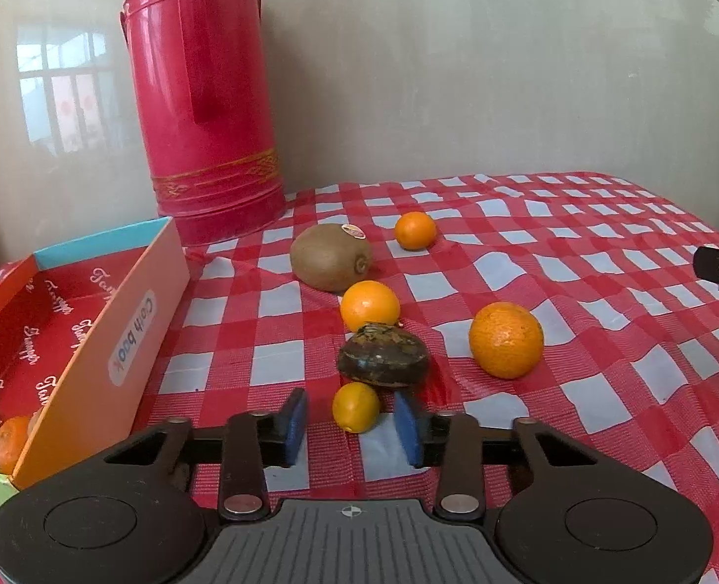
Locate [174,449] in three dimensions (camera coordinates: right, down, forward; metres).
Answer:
(-0.044, 0.037, 0.075)

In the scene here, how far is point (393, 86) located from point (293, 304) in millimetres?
367

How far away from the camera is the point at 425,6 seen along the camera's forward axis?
39.8 cm

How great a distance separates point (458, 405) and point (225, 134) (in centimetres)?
31.7

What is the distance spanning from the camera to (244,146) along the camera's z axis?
34.4cm

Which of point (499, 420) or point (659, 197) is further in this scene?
point (659, 197)

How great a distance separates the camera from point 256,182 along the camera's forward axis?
14.50 inches

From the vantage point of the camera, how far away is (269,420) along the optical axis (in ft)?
0.33

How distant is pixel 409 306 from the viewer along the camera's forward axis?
247 mm

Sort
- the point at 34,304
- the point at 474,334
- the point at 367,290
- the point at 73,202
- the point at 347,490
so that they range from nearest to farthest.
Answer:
the point at 347,490 < the point at 474,334 < the point at 367,290 < the point at 34,304 < the point at 73,202

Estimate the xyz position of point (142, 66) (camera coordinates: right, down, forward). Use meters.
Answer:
(-0.215, -0.229, 0.272)

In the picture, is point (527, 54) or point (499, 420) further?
point (527, 54)

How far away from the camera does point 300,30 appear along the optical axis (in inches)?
15.71

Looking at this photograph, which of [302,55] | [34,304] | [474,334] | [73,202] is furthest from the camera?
[73,202]

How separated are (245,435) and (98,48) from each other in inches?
23.20

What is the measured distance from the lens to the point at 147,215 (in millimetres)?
490

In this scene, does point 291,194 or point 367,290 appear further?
point 291,194

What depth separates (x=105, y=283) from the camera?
0.29m

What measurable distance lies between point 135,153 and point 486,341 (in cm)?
52.7

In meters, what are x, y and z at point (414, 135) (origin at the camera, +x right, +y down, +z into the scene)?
(0.079, -0.225, 0.495)

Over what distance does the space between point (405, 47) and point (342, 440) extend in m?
0.49

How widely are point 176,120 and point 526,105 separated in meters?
0.49

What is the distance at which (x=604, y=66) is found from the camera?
0.45 metres
